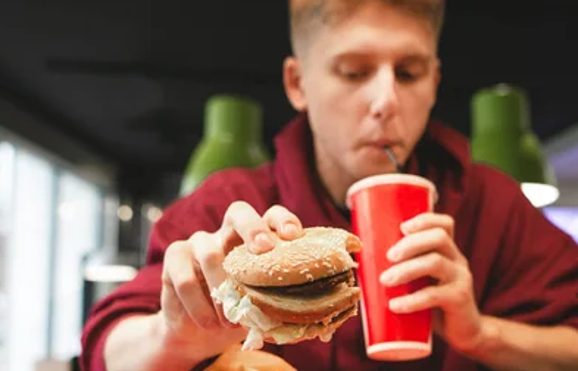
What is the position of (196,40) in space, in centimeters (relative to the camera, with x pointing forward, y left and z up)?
(640, 80, 125)

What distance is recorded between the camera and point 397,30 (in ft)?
4.21

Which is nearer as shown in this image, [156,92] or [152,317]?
[152,317]

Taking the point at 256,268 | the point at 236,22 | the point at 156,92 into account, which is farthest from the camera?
the point at 156,92

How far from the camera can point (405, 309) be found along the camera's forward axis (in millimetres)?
1045

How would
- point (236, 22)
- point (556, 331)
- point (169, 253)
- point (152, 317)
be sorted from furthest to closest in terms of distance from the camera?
point (236, 22) > point (556, 331) > point (152, 317) > point (169, 253)

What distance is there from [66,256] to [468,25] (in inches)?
273

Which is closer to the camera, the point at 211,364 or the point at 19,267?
the point at 211,364

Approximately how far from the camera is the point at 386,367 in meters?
1.40

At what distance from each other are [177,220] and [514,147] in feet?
9.05

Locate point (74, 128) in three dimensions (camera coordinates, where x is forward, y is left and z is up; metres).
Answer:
(9.38, 2.75, 0.72)

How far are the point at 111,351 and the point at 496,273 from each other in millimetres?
775

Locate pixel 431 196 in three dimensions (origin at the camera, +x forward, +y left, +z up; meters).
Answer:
(1.11, -0.21, -0.02)

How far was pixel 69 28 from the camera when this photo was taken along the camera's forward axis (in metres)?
6.15

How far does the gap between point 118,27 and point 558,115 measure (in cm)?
517

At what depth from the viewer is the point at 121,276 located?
706cm

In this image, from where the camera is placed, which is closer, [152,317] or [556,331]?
[152,317]

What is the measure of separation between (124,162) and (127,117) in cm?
233

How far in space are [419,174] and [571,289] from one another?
1.24 feet

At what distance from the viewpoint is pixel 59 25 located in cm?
610

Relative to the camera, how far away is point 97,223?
37.8ft

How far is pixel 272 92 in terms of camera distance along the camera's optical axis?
303 inches

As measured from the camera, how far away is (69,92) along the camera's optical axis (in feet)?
26.2
